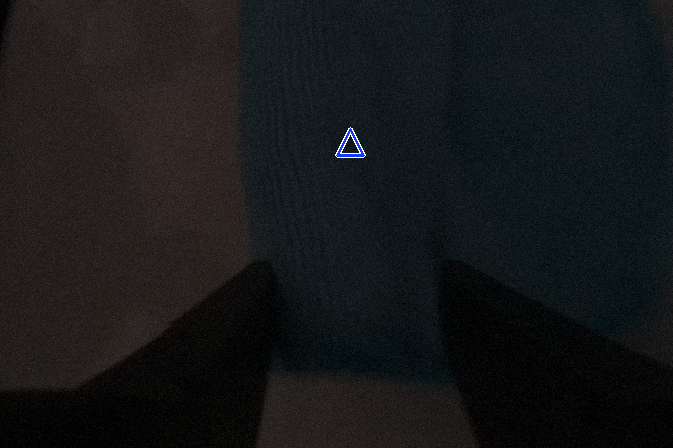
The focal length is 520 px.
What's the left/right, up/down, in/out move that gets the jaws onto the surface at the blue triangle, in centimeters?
The move is 0.2cm to the left, 2.6cm up and 1.5cm forward.
